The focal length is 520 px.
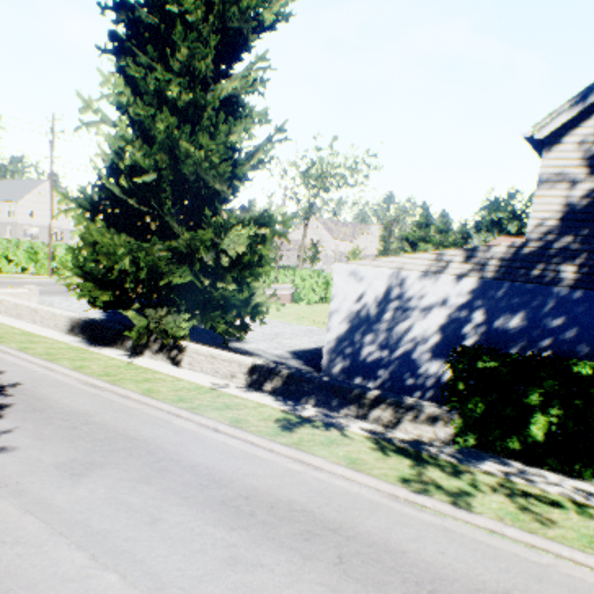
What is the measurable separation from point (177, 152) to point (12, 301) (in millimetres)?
10158

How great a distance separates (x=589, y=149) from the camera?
1283 cm

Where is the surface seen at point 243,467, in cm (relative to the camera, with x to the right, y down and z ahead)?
(-91, 291, 846)

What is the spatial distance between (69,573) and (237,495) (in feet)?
9.26

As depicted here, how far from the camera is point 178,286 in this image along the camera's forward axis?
16.3m

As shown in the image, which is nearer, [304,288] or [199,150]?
[199,150]

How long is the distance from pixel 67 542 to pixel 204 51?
1242 centimetres

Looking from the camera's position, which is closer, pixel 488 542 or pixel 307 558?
pixel 307 558

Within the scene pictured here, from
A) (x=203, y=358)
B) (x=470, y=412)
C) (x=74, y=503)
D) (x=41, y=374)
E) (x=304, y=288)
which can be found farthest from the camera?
(x=304, y=288)

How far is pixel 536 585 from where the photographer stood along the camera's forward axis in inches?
242

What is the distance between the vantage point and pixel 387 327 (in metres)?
15.2

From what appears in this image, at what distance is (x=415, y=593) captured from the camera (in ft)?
18.4

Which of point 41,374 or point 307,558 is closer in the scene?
point 307,558

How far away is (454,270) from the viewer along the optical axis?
14293 mm

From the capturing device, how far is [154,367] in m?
14.3

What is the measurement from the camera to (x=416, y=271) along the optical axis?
14.8 metres

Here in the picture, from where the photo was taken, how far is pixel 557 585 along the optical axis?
6223mm

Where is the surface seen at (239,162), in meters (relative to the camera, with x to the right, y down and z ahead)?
(-1.71, -3.68, 15.34)

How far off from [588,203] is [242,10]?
972 cm

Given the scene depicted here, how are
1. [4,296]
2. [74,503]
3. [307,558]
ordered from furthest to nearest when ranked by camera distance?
1. [4,296]
2. [74,503]
3. [307,558]

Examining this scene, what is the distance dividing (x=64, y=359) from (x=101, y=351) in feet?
5.57

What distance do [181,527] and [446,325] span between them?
32.7ft

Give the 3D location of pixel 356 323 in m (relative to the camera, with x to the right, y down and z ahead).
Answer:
(1.71, 0.91, 15.74)
